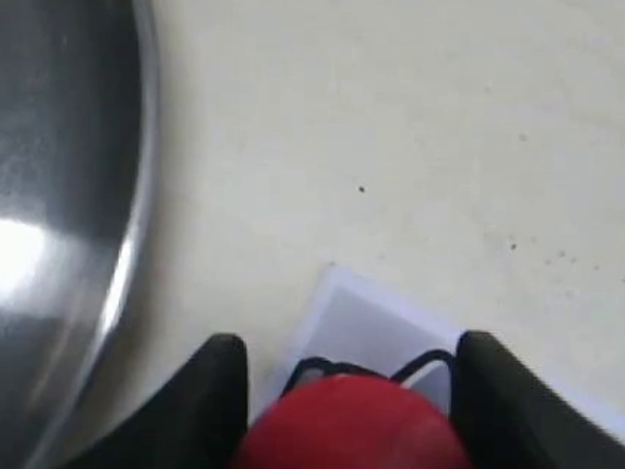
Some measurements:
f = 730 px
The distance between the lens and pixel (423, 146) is 16.3 cm.
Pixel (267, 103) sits 16.6 cm from the camera.
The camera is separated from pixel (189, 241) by 16.0 cm.
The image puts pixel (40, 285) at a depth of 15.3 cm.
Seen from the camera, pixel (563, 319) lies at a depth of 15.3 cm.
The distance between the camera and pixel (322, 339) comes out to 15.4 cm.
